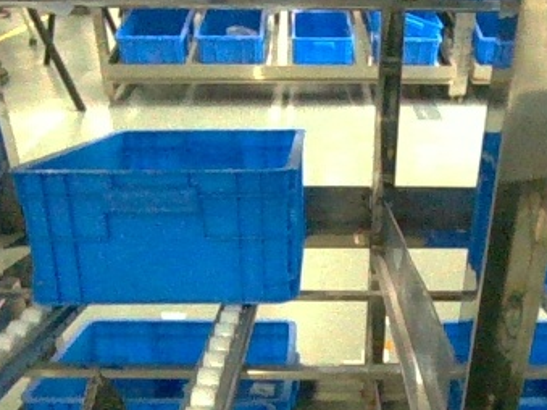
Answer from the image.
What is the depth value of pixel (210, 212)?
around 75 centimeters
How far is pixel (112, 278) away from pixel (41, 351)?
around 12 centimeters
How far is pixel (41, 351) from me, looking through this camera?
around 77 centimeters
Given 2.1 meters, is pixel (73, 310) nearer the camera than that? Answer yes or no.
yes
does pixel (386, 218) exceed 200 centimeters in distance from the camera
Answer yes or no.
no
